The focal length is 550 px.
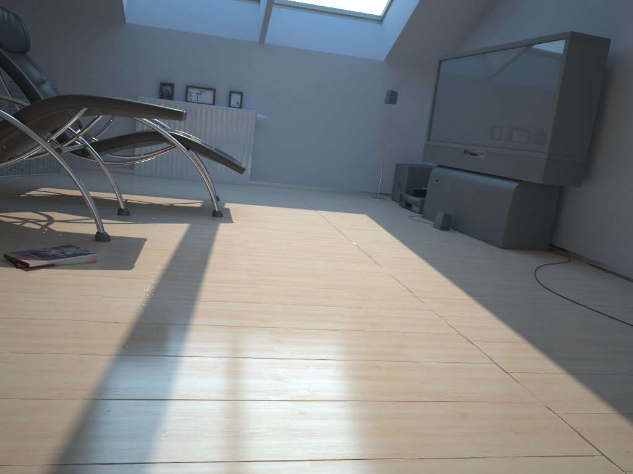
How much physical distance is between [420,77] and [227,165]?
3208mm

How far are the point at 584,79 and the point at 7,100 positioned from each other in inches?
139

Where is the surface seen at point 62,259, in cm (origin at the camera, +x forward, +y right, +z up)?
(228, -106, -9)

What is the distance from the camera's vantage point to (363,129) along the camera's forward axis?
6.18 m

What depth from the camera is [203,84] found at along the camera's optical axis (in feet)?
18.8

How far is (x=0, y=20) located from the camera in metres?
3.53

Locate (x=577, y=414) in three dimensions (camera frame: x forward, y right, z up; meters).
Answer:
(1.48, 0.70, -0.48)

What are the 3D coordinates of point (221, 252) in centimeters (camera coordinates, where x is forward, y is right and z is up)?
(281, -49, -8)

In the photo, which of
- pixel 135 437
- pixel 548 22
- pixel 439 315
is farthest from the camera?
pixel 548 22

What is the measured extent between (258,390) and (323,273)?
126 centimetres

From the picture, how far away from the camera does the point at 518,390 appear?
159 centimetres

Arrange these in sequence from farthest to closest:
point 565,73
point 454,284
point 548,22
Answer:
point 548,22
point 565,73
point 454,284

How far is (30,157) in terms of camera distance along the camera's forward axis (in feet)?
10.7

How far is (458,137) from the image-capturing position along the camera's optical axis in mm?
4568

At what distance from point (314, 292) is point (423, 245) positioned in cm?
153

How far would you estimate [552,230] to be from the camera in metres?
4.07

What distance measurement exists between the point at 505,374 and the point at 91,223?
2.42 m

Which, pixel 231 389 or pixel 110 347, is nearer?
pixel 231 389

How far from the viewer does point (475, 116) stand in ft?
14.3

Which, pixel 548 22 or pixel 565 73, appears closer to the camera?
pixel 565 73

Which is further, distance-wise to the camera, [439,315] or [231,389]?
[439,315]

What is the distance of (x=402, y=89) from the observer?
20.2ft
